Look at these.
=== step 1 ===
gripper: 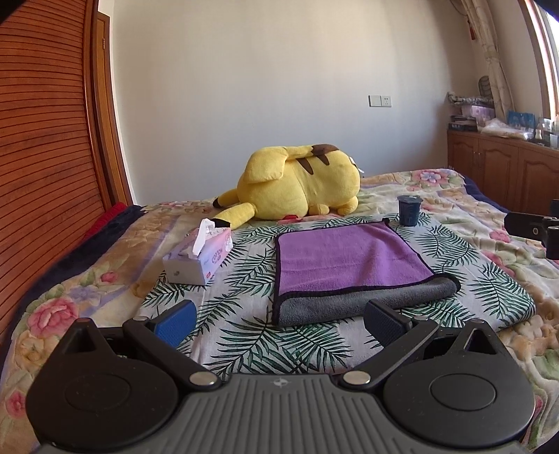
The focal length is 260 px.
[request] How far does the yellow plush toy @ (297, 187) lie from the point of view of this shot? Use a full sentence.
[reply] The image puts the yellow plush toy @ (297, 187) at a depth of 735 mm.
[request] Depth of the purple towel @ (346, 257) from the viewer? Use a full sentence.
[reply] The distance between the lens and the purple towel @ (346, 257) is 473 mm.
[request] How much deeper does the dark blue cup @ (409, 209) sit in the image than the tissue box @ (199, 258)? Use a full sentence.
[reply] The distance from the camera to the dark blue cup @ (409, 209) exceeds that to the tissue box @ (199, 258) by 139 mm.
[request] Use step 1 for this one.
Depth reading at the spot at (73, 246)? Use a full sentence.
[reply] The spot at (73, 246) lies at roughly 591 mm from the camera.
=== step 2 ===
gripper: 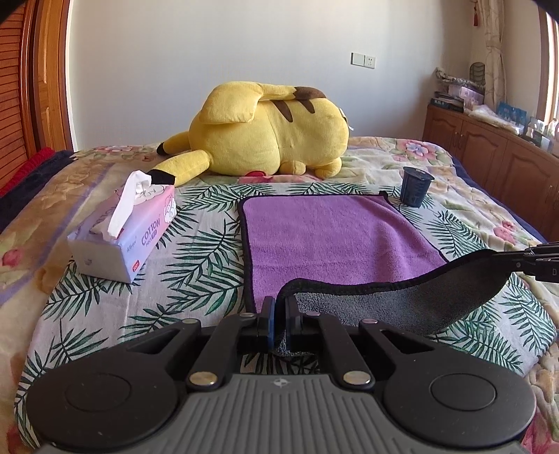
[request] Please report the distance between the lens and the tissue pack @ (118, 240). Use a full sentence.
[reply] In this image, the depth of the tissue pack @ (118, 240) is roughly 219 mm.
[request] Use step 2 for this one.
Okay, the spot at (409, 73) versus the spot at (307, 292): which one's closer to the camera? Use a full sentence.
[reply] Out of the spot at (409, 73) and the spot at (307, 292), closest to the camera is the spot at (307, 292).
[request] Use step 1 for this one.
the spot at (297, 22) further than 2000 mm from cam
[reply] no
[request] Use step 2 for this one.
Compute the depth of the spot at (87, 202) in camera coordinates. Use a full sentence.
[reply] The spot at (87, 202) has a depth from the camera of 396 mm.
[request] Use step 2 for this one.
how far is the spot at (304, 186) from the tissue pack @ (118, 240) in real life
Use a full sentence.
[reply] As the crow flies, the tissue pack @ (118, 240) to the spot at (304, 186) is 349 mm.
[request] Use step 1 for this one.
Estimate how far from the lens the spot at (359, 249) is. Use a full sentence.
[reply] Judging by eye, the spot at (359, 249) is 498 mm from the camera.
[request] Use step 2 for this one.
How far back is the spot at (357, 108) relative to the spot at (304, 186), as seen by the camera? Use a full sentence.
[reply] The depth of the spot at (357, 108) exceeds that of the spot at (304, 186) by 970 mm.
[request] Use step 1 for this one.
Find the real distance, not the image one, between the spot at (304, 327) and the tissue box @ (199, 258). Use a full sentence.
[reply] The spot at (304, 327) and the tissue box @ (199, 258) are 214 mm apart.
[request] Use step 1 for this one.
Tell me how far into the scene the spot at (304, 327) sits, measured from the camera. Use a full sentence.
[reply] Along the camera's viewing axis, the spot at (304, 327) is 327 mm out.
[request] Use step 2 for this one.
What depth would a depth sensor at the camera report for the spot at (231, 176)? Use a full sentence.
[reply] Along the camera's viewing axis, the spot at (231, 176) is 537 mm out.
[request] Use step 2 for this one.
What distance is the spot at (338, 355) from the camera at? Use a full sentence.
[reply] The z-distance from the camera to the spot at (338, 355) is 70 mm.
